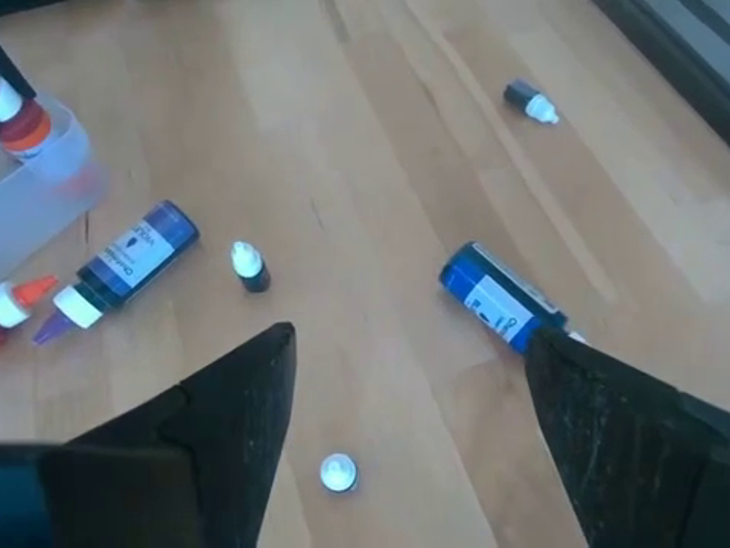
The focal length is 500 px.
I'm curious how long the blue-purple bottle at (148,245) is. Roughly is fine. ~12 centimeters
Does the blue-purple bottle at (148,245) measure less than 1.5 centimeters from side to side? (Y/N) N
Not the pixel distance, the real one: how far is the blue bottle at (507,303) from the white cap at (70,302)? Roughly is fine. ~27 centimeters
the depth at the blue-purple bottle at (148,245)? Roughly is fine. ~32 centimeters
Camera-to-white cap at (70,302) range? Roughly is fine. ~31 centimeters
